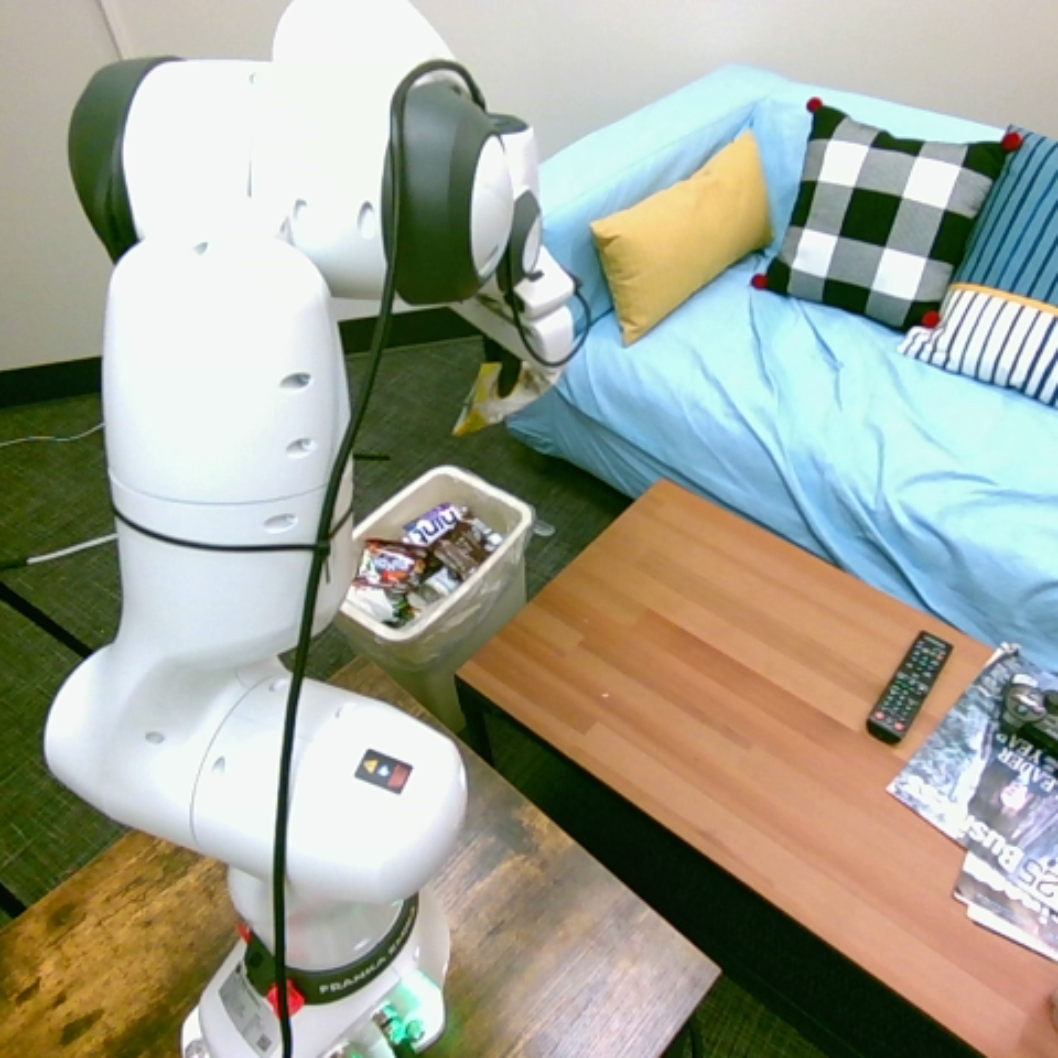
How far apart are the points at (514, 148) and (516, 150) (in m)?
0.003
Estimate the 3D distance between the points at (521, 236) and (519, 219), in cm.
1.6
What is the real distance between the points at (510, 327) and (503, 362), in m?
0.075
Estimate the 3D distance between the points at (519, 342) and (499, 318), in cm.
3.8
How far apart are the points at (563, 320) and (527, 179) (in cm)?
15.6
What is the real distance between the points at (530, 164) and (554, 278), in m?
0.124
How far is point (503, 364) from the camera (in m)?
1.061
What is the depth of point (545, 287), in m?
0.928
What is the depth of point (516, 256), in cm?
81.6
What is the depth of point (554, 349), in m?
0.963
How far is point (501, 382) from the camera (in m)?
1.089
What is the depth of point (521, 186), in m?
0.842
